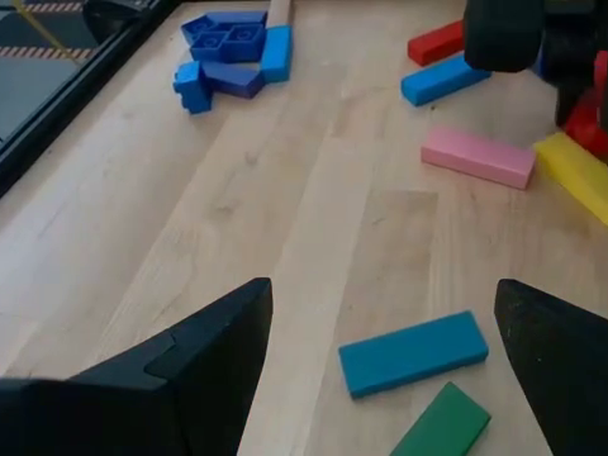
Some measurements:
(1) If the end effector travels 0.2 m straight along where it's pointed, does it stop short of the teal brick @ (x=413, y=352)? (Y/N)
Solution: N
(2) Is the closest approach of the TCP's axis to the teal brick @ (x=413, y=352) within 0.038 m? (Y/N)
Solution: N
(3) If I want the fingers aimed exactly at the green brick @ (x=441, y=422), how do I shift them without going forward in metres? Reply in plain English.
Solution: Adjust 0.032 m right and 0.088 m down.
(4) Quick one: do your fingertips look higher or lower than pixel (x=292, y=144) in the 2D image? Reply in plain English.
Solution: The fingertips are lower in the 2D image.
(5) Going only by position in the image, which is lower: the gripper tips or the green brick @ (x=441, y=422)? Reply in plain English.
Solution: The green brick @ (x=441, y=422) is lower in the image.
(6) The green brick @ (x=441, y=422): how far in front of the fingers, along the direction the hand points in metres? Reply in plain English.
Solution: About 0.047 m.
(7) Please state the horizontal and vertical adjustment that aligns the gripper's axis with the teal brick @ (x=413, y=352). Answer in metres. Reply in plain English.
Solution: Go 0.023 m right and 0.071 m down.
